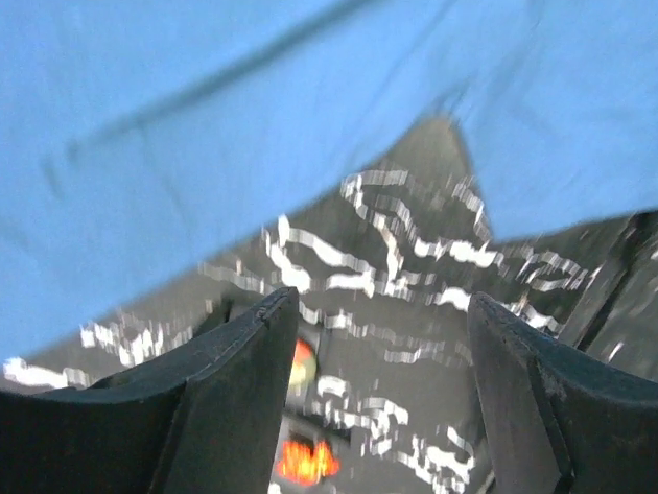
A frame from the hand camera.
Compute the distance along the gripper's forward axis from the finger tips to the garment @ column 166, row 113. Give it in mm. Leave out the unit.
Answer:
141
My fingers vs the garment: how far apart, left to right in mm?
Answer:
124 to the left
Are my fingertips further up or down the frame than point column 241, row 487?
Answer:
up
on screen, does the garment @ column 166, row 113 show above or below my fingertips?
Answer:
above
